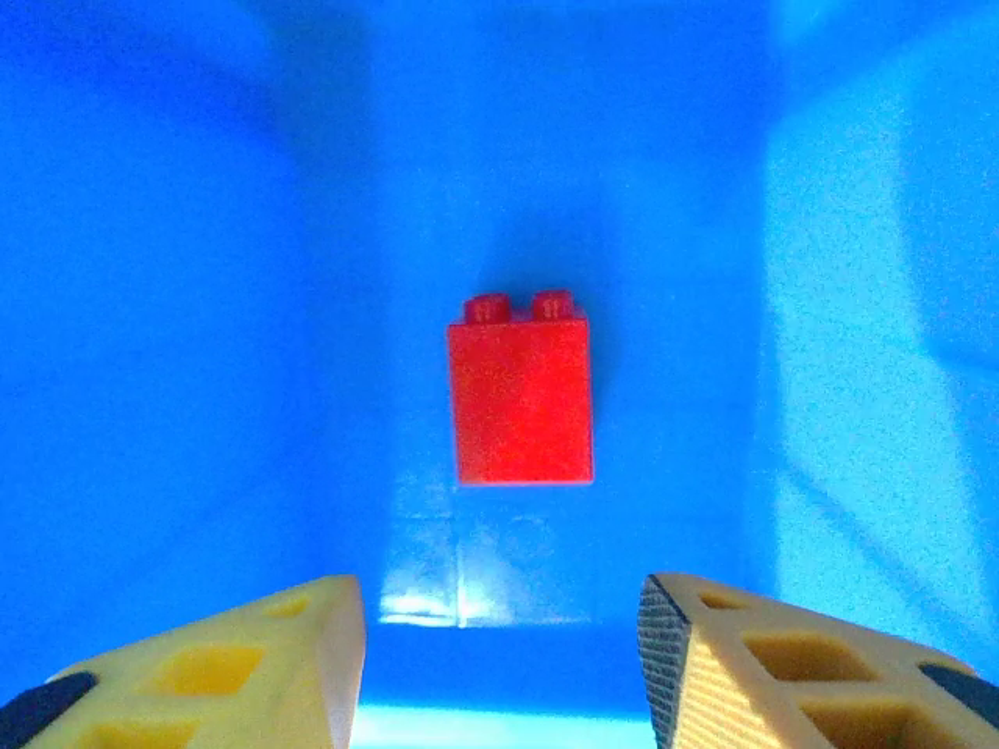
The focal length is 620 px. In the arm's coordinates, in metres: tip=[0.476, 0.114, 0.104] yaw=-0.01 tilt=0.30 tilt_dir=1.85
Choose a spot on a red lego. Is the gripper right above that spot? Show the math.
Red lego: at (522, 406)
Spot straight below the gripper: (519, 489)
Offset right in the picture ≈ 0.000 m
Offset up in the picture ≈ 0.020 m
Picture right, in the arm's axes = (cos(yaw), sin(yaw)) = (cos(-0.01), sin(-0.01)) = (1.000, -0.010)
Picture up, in the arm's axes = (-sin(yaw), cos(yaw)) = (0.010, 1.000)
Move = offset right × picture right + offset up × picture up = 0.000 × (1.000, -0.010) + 0.020 × (0.010, 1.000) = (0.000, 0.020) m
New position = tip + move = (0.476, 0.114) + (0.000, 0.020) = (0.476, 0.134) m
Length of the move = √(0.000² + 0.020²) = 0.02000 m
Lined up (within 0.02 m)? 0.02000 ≥ 0.02, so no
